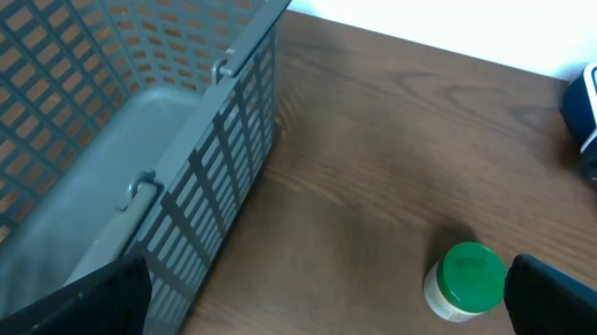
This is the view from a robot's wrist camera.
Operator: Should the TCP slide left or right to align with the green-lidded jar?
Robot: Right.
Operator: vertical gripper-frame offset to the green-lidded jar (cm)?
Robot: 21.5 cm down.
